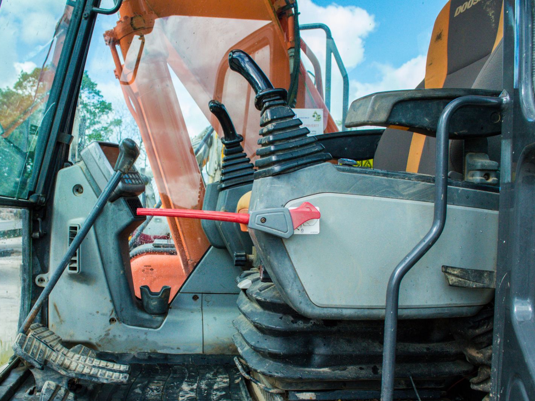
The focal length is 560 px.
Operator: What's the biggest dimension of the joystick lever at pixel (x=276, y=125)?
a: 28.3cm b: 49.7cm
Robot: a
Operator: Give an estimate of the overall length of the red safety lock lever at pixel (x=251, y=218).
a: 36.9cm b: 67.9cm c: 20.1cm
Robot: a
Operator: I'd like to know the distance between the red safety lock lever at pixel (x=251, y=218) and the grey plastic panel at pixel (x=357, y=236).
a: 22.2cm b: 7.3cm c: 38.6cm d: 12.7cm
Robot: a
Operator: Whats the length of the grey plastic panel at pixel (x=357, y=236)
a: 50.3cm b: 27.8cm
Robot: a
